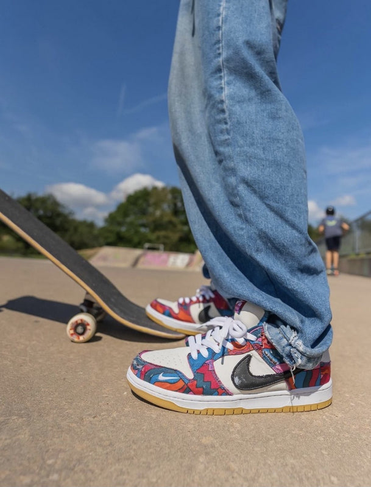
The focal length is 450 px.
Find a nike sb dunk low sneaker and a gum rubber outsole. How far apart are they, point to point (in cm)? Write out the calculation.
Nike sb dunk low sneaker: pixel (229, 372), depth ~ 67.3 cm
Gum rubber outsole: pixel (223, 411), depth ~ 65.5 cm
Difference across the image ~ 5.2 cm
Depth difference = 67.3 - 65.5 = 1.8 cm
Total distance = sqrt(difference across the image**2 + depth difference**2) = sqrt(5.2**2 + 1.8**2) = 5.5 cm
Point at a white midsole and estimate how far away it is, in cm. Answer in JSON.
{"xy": [238, 399], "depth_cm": 66.2}
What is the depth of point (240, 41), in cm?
71.6
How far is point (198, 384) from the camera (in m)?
0.662
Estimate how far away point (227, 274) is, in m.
0.749
